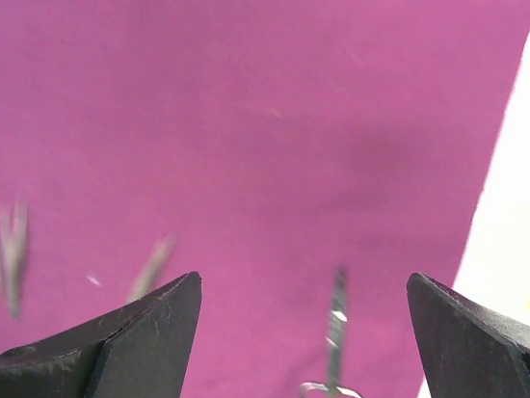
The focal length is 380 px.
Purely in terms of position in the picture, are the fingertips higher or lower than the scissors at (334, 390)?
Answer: higher
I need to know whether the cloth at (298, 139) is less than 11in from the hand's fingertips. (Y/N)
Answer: Y
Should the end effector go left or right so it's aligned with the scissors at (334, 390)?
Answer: right
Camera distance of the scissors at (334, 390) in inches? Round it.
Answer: 12in
